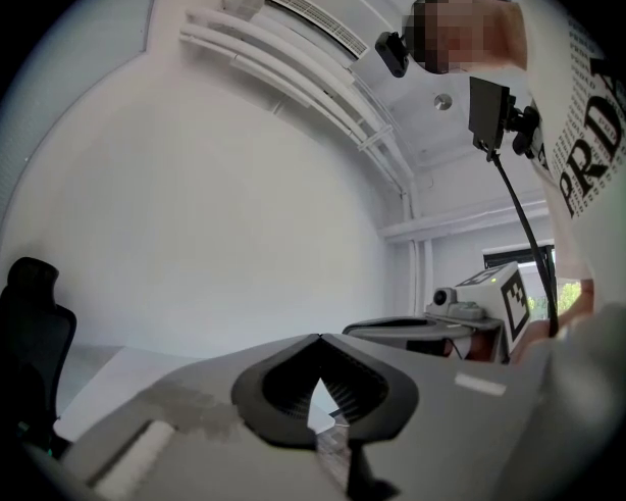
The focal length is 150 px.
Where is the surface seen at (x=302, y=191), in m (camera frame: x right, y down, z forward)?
(-0.087, -0.484, 1.209)

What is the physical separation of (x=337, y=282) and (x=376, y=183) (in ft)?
5.281

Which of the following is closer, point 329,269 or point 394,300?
point 329,269

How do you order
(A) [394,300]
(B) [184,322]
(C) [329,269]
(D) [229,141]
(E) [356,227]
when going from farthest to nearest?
(A) [394,300], (E) [356,227], (C) [329,269], (D) [229,141], (B) [184,322]

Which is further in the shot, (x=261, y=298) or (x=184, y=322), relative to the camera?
(x=261, y=298)

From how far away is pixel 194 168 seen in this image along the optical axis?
73.2cm

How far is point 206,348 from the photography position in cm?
66.9

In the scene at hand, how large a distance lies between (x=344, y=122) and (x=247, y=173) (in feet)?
3.539

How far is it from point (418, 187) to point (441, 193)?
329 mm

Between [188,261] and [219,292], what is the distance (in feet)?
0.788

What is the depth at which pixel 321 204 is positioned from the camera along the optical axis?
131.8 cm

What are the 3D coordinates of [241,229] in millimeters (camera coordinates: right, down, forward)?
(-439, -132, 886)

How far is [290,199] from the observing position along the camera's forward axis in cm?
112.6

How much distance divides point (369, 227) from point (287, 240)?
1.107m

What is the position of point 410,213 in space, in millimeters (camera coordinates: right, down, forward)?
(1275, -485, 1798)

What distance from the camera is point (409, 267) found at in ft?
6.049

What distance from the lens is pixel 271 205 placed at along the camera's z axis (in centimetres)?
103.0

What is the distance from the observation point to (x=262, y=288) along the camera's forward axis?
92.4 centimetres

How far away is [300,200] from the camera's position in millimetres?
1185

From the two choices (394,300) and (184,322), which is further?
(394,300)

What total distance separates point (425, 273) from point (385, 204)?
3.682 ft

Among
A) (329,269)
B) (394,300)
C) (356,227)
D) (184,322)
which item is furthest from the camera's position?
(394,300)

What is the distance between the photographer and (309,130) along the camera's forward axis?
1.356m
